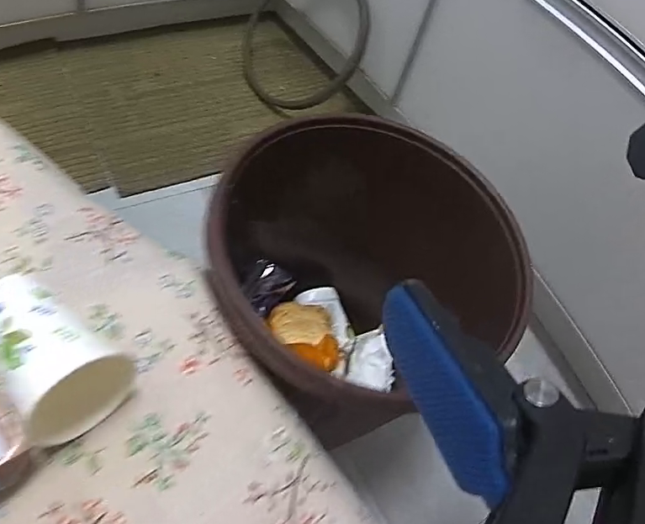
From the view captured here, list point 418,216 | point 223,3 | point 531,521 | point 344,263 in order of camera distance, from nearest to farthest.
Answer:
point 531,521 < point 418,216 < point 344,263 < point 223,3

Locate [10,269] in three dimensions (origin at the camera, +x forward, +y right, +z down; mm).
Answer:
(301, -204, 13)

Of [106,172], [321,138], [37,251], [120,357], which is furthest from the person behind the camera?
[106,172]

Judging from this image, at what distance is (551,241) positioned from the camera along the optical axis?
0.654 metres

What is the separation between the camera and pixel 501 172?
2.250 ft

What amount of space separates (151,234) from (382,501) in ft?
1.457

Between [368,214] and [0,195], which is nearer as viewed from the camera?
[0,195]

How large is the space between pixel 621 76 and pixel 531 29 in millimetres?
135

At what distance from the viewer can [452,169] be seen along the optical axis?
454 mm

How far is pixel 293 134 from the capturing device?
41.8 cm

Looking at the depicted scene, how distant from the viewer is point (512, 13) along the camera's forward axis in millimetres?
571

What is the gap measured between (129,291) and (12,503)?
6.25 inches

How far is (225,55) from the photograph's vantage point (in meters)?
0.908

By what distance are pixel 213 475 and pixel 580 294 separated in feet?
1.793

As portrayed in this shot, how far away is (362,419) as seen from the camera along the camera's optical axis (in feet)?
1.120

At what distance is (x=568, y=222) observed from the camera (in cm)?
62.2

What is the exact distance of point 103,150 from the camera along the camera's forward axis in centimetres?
70.0

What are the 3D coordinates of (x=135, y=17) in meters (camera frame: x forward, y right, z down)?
(0.820, -0.331, -0.444)

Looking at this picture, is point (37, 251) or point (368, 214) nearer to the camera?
point (37, 251)

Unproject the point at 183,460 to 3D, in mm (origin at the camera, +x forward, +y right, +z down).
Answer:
(277, -72, 117)

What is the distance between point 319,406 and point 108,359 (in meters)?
0.145

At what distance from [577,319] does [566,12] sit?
0.386 meters

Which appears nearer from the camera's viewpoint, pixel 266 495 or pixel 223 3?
pixel 266 495
